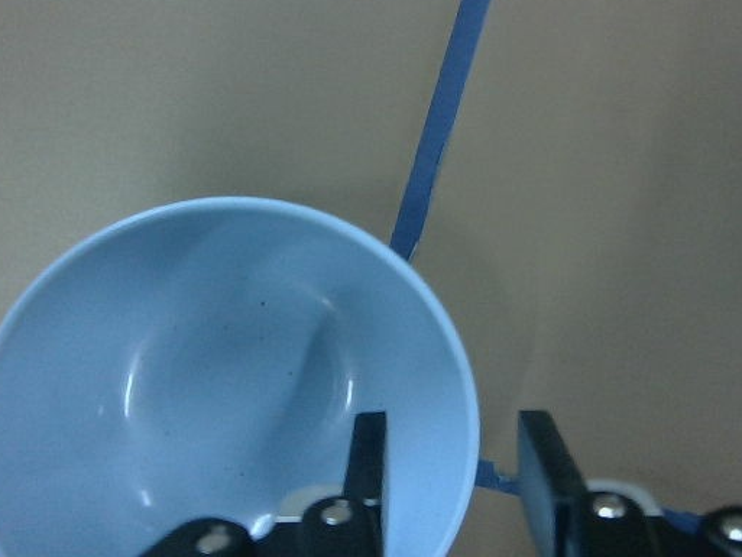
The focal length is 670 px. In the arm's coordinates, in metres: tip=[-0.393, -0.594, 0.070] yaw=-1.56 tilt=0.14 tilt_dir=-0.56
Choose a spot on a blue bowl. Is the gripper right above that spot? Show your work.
Blue bowl: pixel (182, 372)
Spot straight below the gripper: (431, 402)
Offset right in the picture ≈ -0.080 m
Offset up in the picture ≈ 0.006 m
Picture right, in the arm's axes = (cos(yaw), sin(yaw)) = (cos(-1.56), sin(-1.56)) = (0.011, -1.000)
Picture up, in the arm's axes = (-sin(yaw), cos(yaw)) = (1.000, 0.011)
Move = offset right × picture right + offset up × picture up = -0.080 × (0.011, -1.000) + 0.006 × (1.000, 0.011) = (0.005, 0.080) m
Goal = tip + move = (-0.393, -0.594) + (0.005, 0.080) = (-0.388, -0.514) m
Distance to move = √(0.005² + 0.080²) = 0.080 m
Lined up (within 0.02 m)? 0.080 ≥ 0.02, so no
